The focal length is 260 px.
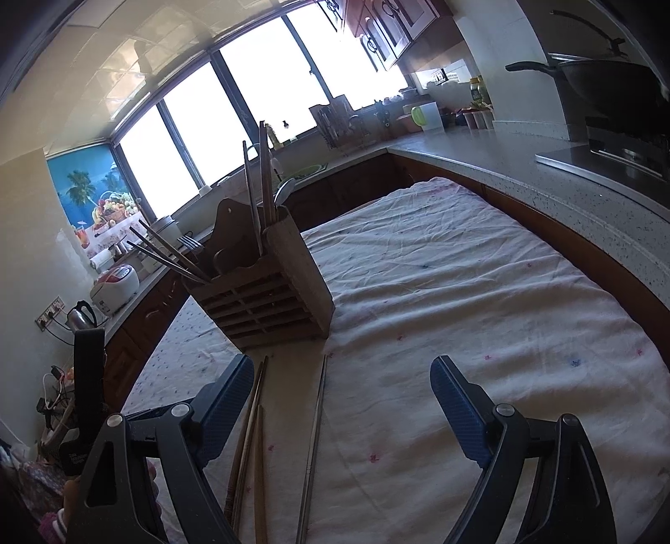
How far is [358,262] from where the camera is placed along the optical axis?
401 millimetres

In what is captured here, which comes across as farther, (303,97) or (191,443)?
(303,97)

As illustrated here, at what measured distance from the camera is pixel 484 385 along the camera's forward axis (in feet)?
0.53

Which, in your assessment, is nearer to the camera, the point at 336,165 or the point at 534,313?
the point at 534,313

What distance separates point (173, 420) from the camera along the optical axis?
0.201ft

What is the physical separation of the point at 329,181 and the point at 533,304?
49.60 inches

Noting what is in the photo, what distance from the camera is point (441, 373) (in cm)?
10.1

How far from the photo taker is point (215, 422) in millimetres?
72

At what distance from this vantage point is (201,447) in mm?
61

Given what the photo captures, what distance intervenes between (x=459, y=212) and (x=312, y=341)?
32.0cm

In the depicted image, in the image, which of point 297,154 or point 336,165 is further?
point 297,154

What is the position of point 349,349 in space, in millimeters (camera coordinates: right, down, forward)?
(10, 64, 262)

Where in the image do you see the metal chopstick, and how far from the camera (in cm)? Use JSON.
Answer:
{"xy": [316, 423], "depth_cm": 20.0}

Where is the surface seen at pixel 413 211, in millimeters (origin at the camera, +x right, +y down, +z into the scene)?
(142, -146, 470)

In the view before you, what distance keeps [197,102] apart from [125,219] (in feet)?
3.98

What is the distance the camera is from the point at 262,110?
162.9cm

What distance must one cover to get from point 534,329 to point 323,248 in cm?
40.6

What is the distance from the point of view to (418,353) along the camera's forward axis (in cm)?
21.9
